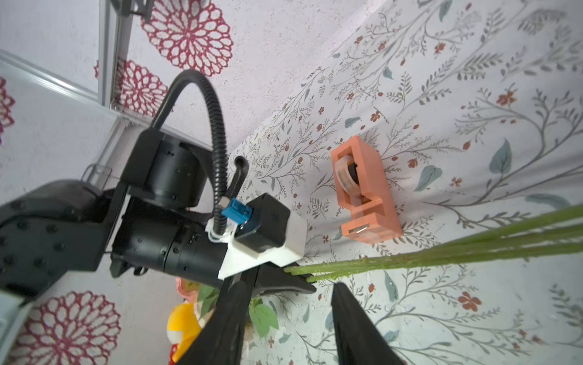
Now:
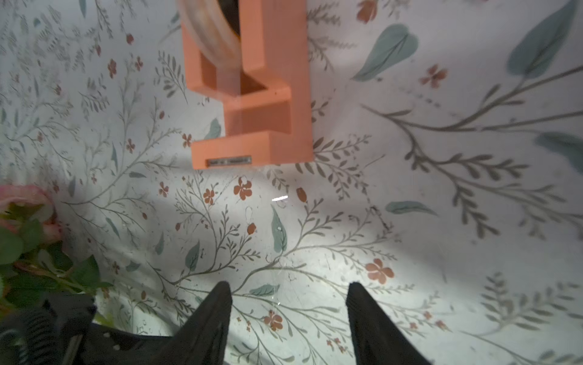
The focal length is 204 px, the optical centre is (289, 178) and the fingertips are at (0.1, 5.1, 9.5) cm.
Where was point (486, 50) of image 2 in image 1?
[476, 167]
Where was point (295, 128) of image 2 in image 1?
[388, 215]
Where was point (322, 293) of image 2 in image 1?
[433, 330]
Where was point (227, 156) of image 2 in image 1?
[357, 226]
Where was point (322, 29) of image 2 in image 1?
[393, 174]
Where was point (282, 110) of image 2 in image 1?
[380, 207]
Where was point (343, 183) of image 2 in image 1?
[425, 245]
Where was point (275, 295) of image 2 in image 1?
[397, 340]
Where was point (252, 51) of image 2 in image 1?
[364, 187]
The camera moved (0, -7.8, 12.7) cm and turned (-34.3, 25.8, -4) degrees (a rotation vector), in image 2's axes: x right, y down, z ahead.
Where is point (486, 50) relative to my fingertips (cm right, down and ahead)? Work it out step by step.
Match in image 1: (476, 167)
Lens distortion: small
Without the rotation = (476, 167) rotated by (34.3, -25.8, 4) degrees = (372, 55)
Shift in x = 372 - 486 = -114 px
Pixels from centre = 372 - 289 = 83 px
Depth = (focal length × move right - pixels from centre × move ahead) / shift = (204 × 0 - 83 × 12.7) / (-114) = (0 - 1054.1) / (-114) = -1054.1 / (-114) = 9.2 cm
Right of the camera ≈ 8.9 cm
Down from the camera ≈ -5.4 cm
Offset = (right, down, depth) - fingertips = (8.9, -5.4, 9.2) - (0.1, 5.1, 9.5) = (8.8, -10.5, -0.3) cm
Would the fingertips close on that exact spot? no
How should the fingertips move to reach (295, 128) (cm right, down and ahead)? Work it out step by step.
Match in image 1: (388, 215)
Lens distortion: small, but non-square pixels can throw off triangulation
Depth ≈ 10.6 cm
Right of the camera = (x - centre x) × depth / focal length = (295 - 289) × 10.6 / 204 = 0.3 cm
Down from the camera = (y - centre y) × depth / focal length = (128 - 178) × 10.6 / 204 = -2.6 cm
Offset = (right, down, depth) - fingertips = (0.3, -2.6, 10.6) - (0.1, 5.1, 9.5) = (0.2, -7.7, 1.1) cm
Would the fingertips close on that exact spot? no
